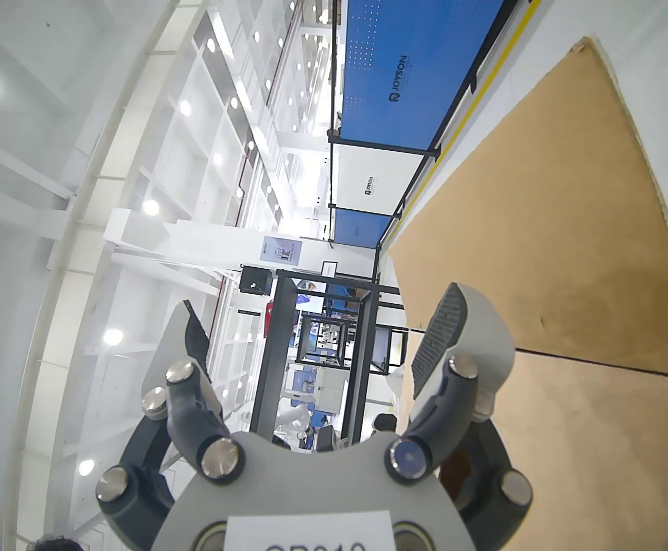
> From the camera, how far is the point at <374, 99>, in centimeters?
About 209.1 centimeters.
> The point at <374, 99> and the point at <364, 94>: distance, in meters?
About 0.104 meters.
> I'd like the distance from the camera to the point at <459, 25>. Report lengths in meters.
About 1.475 meters.
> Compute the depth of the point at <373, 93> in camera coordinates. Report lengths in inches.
About 80.2 inches.
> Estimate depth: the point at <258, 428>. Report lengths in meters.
About 0.765 meters.
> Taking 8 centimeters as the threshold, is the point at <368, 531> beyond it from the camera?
No.
